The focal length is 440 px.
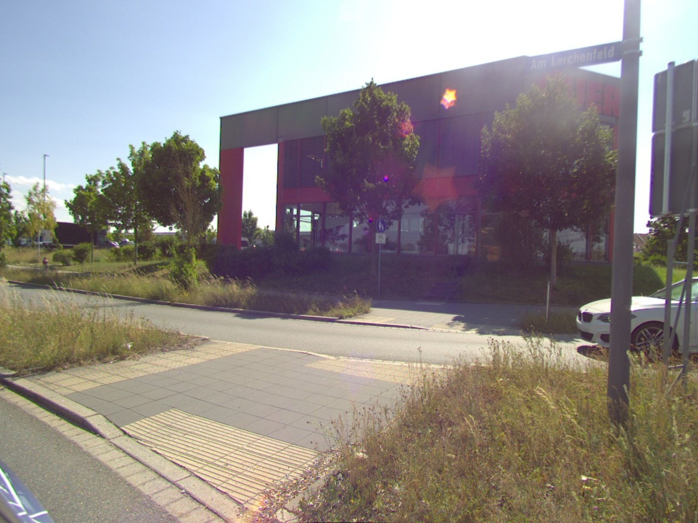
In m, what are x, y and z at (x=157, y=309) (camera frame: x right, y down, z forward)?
(-6.02, 1.47, 13.71)

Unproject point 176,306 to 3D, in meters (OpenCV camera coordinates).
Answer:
(-5.76, 1.45, 14.50)

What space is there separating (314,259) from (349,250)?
6578 mm

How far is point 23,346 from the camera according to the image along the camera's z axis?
18.0ft

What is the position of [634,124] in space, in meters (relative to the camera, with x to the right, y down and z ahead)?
(2.16, -1.00, 3.29)

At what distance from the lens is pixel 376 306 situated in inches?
600

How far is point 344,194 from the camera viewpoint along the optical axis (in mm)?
21267

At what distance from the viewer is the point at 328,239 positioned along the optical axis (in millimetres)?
30335

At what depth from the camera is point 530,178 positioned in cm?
1554

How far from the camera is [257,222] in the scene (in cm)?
5634

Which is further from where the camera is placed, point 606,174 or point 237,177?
point 237,177

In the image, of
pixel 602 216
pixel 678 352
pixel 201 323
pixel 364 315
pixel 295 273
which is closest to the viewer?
pixel 678 352

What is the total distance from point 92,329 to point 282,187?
85.8ft

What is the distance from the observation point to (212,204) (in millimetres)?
26945

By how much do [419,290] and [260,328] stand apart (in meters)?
9.22

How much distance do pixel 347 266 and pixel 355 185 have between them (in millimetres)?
5153

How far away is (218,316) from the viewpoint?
12221 millimetres

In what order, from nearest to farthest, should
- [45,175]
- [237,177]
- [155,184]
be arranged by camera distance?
[155,184] < [237,177] < [45,175]

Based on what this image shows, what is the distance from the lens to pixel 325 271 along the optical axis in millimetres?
22973

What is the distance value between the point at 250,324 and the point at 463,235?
56.3 ft

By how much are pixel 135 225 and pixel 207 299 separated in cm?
1738

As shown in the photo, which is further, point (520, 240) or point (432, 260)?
point (432, 260)

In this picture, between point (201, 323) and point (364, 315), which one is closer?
point (201, 323)
